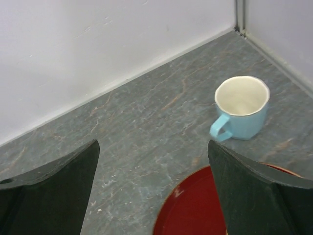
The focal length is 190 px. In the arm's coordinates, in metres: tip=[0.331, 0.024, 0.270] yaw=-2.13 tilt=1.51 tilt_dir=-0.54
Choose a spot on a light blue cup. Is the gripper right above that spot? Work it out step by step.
Light blue cup: at (243, 108)
Where the gripper would land: (206, 208)
Error right in the image ≈ 0.102 m
Error up in the image ≈ 0.148 m
Image right, in the arm's axes = (cos(yaw), sin(yaw)) = (cos(-2.13), sin(-2.13)) = (-0.531, -0.848)
Image up, in the arm's axes = (-sin(yaw), cos(yaw)) = (0.848, -0.531)
Move = error right × image right + error up × image up = 0.102 × (-0.531, -0.848) + 0.148 × (0.848, -0.531) = (0.071, -0.165) m
Goal = tip + move = (0.331, 0.024) + (0.071, -0.165) = (0.402, -0.141) m
Length of the move = √(0.071² + (-0.165)²) = 0.180 m
Lined up (within 0.02 m)? 0.180 ≥ 0.02, so no
